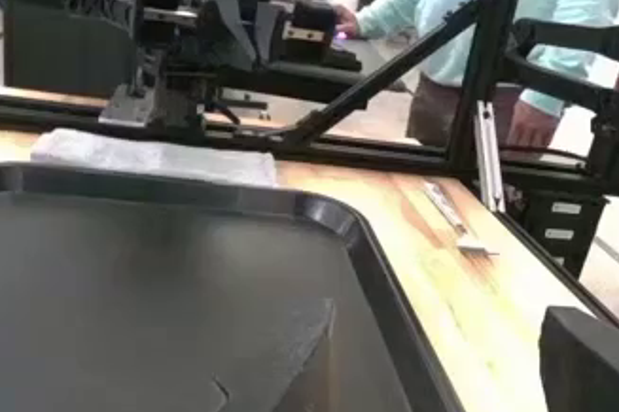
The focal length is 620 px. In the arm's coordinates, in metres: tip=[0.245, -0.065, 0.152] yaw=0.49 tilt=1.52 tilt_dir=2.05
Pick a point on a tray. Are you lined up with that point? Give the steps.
Tray: pixel (57, 309)
Spot straight below the gripper: below the image
Offset right in the image ≈ -0.166 m
Offset up in the image ≈ 0.203 m
Image right, in the arm's axes = (cos(yaw), sin(yaw)) = (cos(0.49), sin(0.49)) = (0.882, 0.471)
Image up, in the arm's axes = (-sin(yaw), cos(yaw)) = (-0.471, 0.882)
Move = offset right * image right + offset up * image up = -0.166 * (0.882, 0.471) + 0.203 * (-0.471, 0.882) = (-0.242, 0.101) m
Target = tip + move = (0.245, -0.065) + (-0.242, 0.101) = (0.003, 0.036) m
Distance to move = sqrt((-0.242)^2 + 0.101^2) = 0.262 m
Lined up (within 0.02 m)? 0.262 >= 0.02, so no
